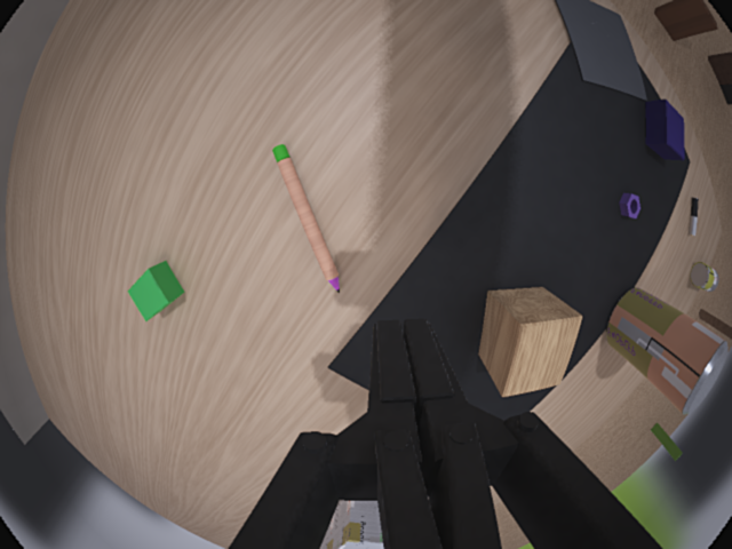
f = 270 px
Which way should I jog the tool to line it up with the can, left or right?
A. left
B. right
B
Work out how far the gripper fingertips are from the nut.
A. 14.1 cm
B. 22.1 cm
B
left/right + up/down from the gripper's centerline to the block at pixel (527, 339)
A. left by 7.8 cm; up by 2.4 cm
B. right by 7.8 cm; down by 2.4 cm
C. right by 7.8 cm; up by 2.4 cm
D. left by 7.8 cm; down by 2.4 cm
B
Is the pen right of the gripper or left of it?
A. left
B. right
A
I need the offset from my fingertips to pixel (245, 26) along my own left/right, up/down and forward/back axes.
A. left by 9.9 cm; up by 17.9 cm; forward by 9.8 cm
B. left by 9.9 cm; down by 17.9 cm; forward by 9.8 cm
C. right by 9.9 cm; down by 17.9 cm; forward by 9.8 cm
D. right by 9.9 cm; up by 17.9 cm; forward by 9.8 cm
A
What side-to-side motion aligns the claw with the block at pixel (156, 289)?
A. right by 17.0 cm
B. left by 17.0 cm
B
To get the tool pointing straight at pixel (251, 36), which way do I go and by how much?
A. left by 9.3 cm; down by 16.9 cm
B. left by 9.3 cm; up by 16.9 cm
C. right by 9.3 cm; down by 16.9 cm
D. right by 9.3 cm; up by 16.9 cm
B
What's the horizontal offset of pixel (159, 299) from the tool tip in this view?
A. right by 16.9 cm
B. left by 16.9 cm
B
